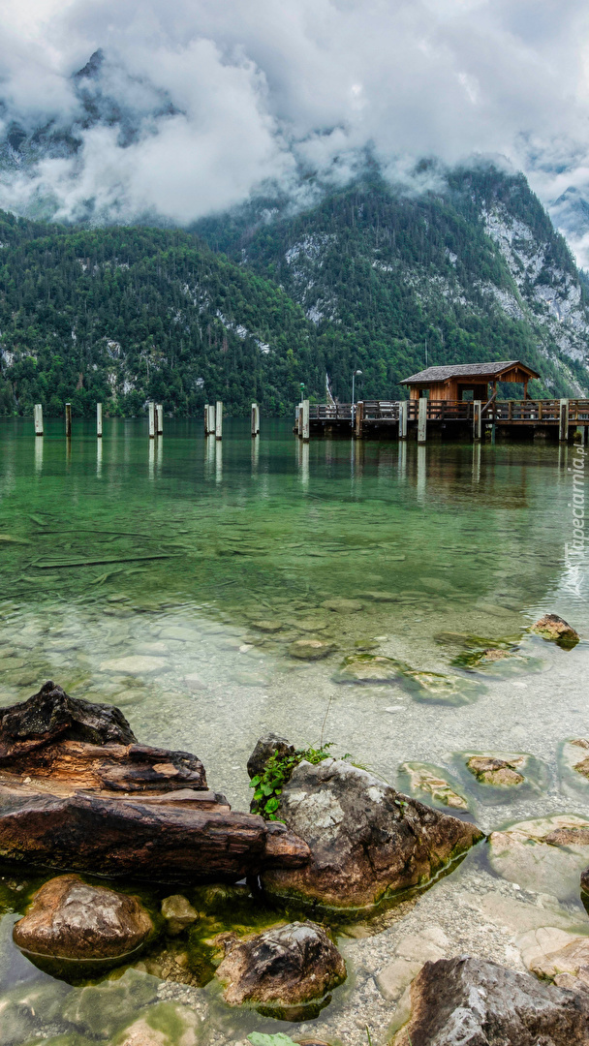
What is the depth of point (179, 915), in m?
3.092
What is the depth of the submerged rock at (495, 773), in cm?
438.3
